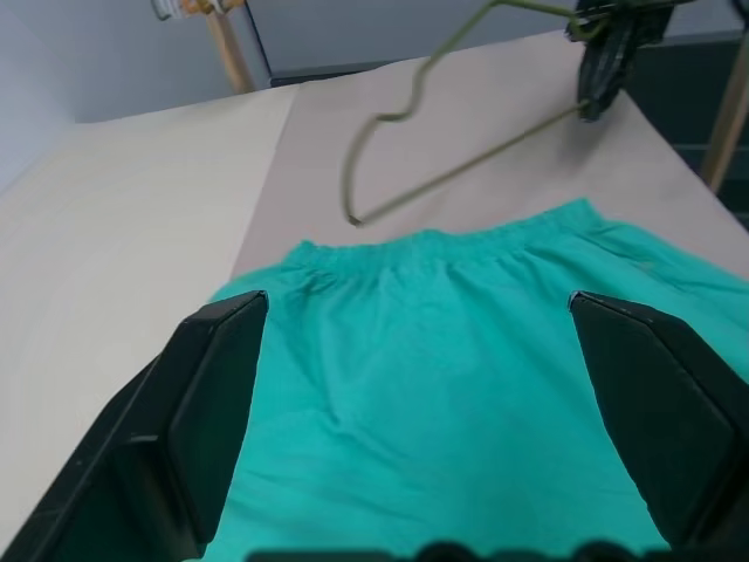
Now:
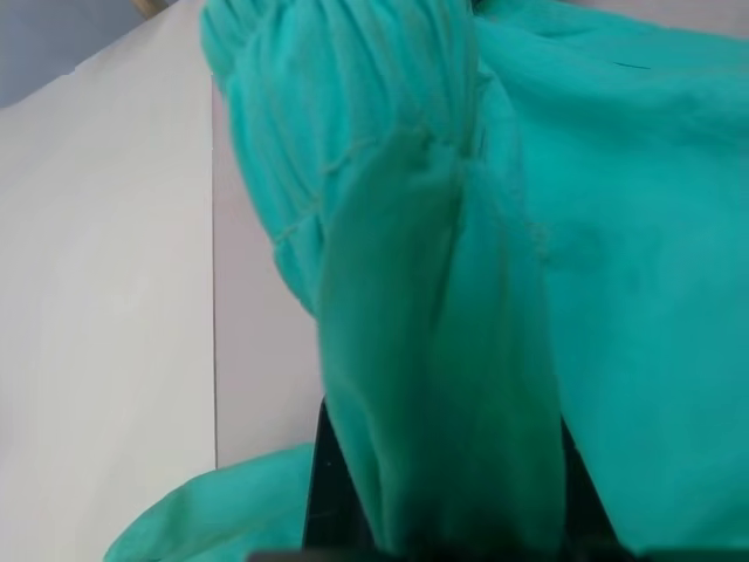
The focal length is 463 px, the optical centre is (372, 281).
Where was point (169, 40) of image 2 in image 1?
[249, 118]
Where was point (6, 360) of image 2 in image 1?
[2, 334]
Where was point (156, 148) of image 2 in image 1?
[207, 198]
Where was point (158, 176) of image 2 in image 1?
[201, 222]
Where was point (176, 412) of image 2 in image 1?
hidden
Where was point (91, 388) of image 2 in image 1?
[72, 383]
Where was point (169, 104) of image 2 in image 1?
[231, 168]
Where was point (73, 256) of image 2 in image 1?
[100, 264]
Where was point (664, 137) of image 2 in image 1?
hidden
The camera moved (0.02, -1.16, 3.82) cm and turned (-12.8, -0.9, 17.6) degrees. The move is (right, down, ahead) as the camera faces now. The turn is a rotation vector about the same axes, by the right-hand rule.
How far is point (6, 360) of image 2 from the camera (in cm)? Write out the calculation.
Same point in image 1: (2, 334)
Lens distortion: too large to triangulate
Depth by eye ≈ 36.4 cm
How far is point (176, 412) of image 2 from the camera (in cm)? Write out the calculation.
Same point in image 1: hidden, so can't triangulate
Depth by eye ≈ 26.9 cm
